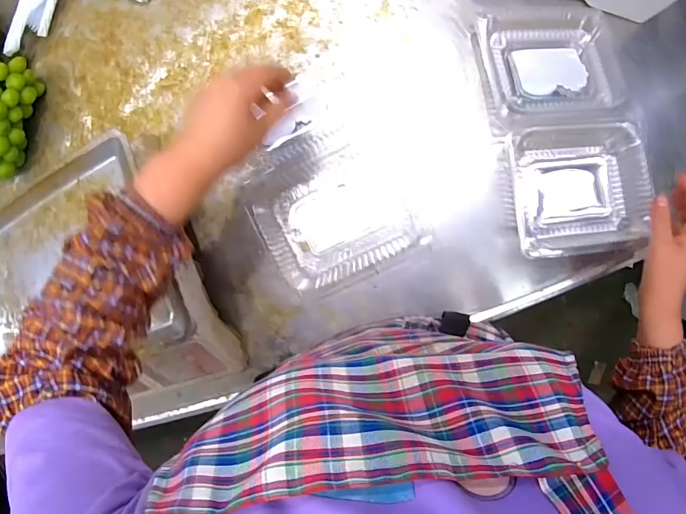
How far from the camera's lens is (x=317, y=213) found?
534 millimetres

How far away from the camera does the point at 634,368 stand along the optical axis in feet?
1.216

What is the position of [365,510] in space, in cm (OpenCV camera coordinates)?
(1.3, 11.9, 19.2)

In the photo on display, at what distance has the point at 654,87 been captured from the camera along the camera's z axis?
45.8 cm

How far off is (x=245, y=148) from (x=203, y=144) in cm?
3.8

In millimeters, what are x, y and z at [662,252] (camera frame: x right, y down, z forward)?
(303, -8, 353)

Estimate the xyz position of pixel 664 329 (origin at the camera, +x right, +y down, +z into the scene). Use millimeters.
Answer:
(305, 62, 348)

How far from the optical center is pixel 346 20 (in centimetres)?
50.7

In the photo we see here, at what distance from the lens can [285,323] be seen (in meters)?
0.549

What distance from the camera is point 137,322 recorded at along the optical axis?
0.341 m

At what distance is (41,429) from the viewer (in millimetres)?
224

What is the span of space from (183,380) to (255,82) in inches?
15.06

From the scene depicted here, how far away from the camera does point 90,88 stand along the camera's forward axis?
1.787 ft

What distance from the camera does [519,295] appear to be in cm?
51.9
